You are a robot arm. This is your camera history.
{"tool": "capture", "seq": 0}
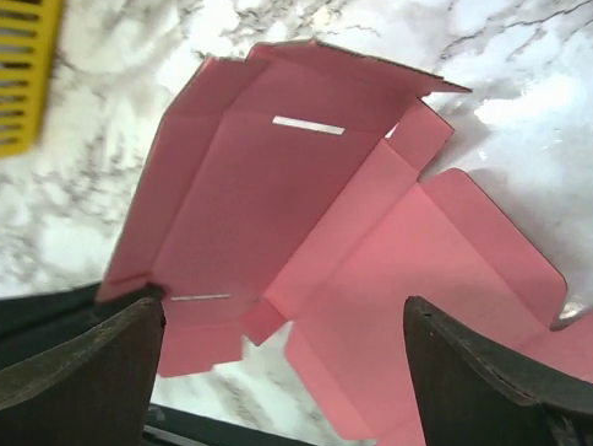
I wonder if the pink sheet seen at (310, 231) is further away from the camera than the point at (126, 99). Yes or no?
no

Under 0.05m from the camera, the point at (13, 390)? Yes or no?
no

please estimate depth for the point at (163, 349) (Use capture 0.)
0.261m

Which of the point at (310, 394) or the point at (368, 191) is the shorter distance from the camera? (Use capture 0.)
the point at (368, 191)

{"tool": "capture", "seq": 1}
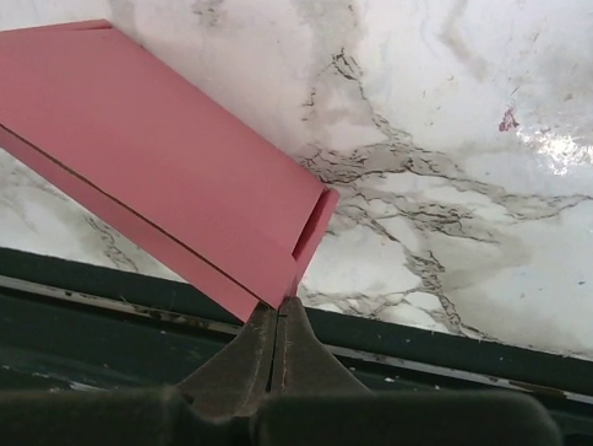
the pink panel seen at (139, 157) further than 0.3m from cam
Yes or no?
no

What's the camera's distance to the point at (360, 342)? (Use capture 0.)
0.243m

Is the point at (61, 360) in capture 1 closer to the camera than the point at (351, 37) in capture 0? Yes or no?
no

